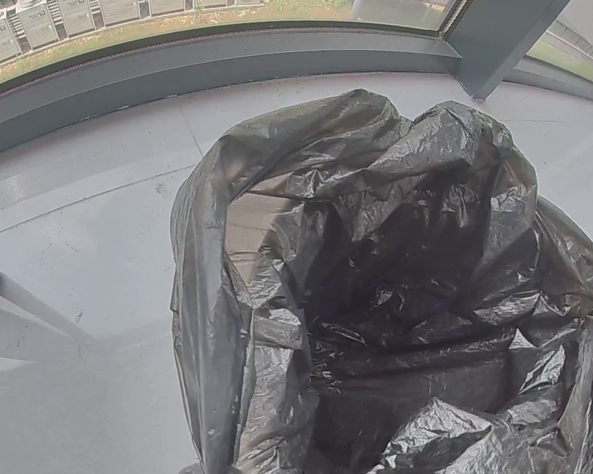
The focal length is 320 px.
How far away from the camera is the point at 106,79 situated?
1.249 ft

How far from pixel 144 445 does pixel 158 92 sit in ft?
1.582

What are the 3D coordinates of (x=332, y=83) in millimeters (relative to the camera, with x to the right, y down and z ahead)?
(74, -276, 575)

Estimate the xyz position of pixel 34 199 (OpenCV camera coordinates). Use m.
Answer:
(-0.335, -0.067, 0.327)

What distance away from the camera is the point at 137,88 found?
0.410m

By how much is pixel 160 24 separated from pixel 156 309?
432 millimetres

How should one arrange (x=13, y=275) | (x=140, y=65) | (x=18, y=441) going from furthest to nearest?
(x=140, y=65) > (x=13, y=275) > (x=18, y=441)

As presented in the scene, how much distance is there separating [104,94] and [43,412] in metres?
0.429

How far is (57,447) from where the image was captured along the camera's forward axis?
0.716 feet

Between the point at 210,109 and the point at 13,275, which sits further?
the point at 210,109

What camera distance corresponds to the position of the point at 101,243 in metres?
0.332

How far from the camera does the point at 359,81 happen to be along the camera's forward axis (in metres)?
0.602

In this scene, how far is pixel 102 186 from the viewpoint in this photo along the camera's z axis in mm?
364

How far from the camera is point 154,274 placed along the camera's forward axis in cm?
33.7

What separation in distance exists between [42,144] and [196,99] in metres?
0.243

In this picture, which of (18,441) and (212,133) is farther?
(212,133)

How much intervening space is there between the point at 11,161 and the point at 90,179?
14.1 centimetres

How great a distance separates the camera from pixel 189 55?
0.439 m

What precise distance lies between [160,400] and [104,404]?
0.207ft

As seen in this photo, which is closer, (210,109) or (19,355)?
(19,355)

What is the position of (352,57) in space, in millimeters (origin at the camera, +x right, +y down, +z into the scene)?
(114, -324, 568)

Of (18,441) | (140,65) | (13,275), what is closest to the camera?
(18,441)

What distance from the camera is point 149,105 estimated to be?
17.35 inches
